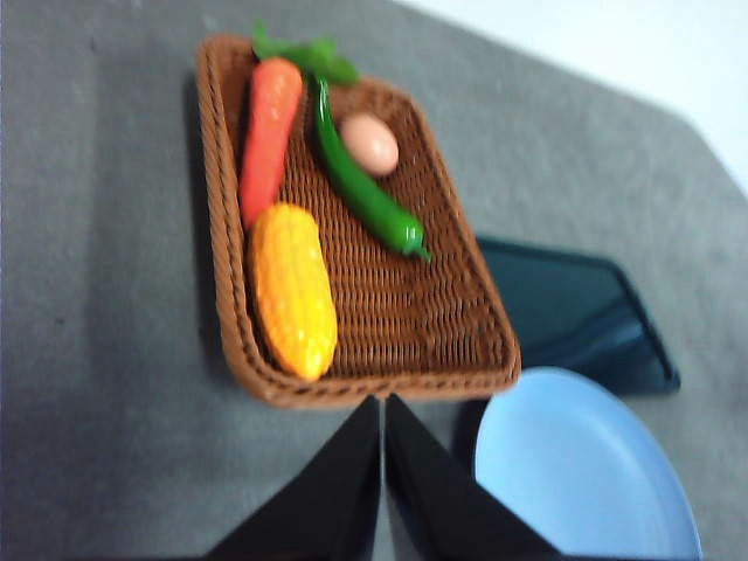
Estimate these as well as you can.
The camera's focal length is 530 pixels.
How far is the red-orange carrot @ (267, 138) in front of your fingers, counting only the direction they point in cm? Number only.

28

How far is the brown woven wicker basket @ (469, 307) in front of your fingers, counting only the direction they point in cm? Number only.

25

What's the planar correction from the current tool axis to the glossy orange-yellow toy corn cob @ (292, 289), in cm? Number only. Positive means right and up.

-5, -4

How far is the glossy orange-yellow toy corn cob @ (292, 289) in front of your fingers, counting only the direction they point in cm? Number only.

17

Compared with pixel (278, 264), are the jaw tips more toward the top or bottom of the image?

bottom

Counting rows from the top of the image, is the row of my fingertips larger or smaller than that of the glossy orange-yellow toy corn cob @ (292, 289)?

larger

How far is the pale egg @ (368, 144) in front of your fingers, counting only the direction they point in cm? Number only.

35

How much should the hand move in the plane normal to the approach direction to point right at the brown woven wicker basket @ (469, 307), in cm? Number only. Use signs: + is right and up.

6, -8

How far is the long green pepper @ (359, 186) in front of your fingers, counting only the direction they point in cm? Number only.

32

